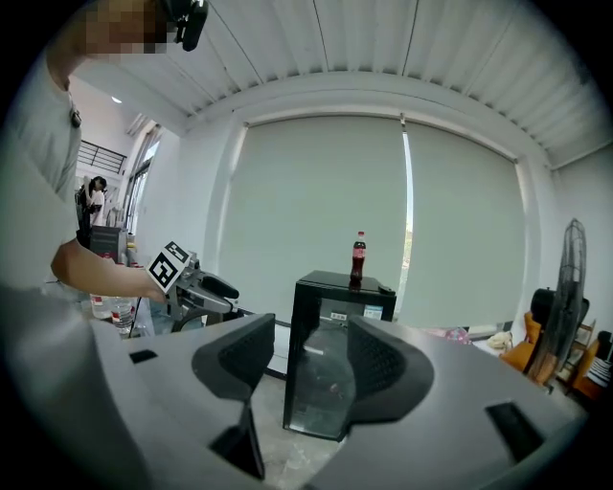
1. When you look at this photo, can you tell me which of the two, point (289, 135) or point (328, 321), is positioned farther away from the camera that took it?
point (289, 135)
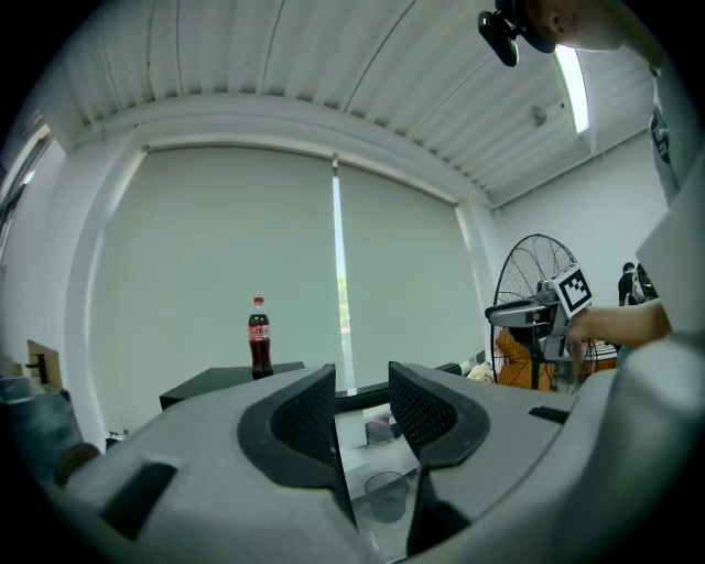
2. When you look at this photo, can you tell me which of the two, point (202, 296) or point (437, 336), is positioned farther away from the camera that took it?
point (437, 336)
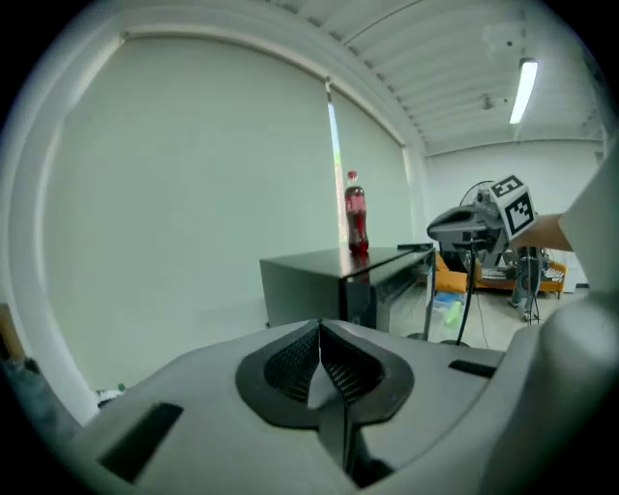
3. When you look at this photo, can you tell me which of the two, the bottle seen at (355, 215) or the fridge seen at (329, 280), is positioned farther away from the camera that took it?
the bottle
